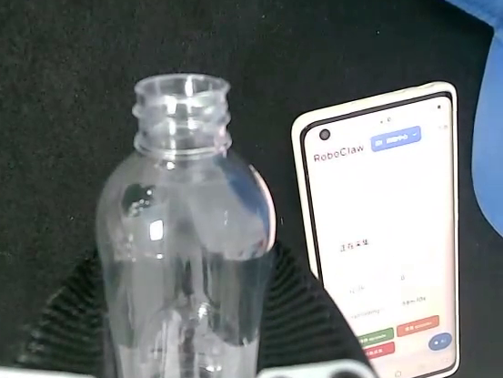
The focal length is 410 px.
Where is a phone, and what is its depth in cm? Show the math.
Position in the image: (381, 244)
Opposite edges: (308, 251), (457, 231)
Apparent span = sqrt((457 - 308)^2 + (251 - 231)^2) = 150 px
Real span: about 7.7 cm
Distance from the camera = focal length * real span / apparent span = 410 * 7.7 / 150 = 21.0 cm
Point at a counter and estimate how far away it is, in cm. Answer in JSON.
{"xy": [12, 117], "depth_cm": 17.4}
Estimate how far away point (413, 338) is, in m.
0.227
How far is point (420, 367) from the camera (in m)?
0.235
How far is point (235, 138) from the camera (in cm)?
18.9
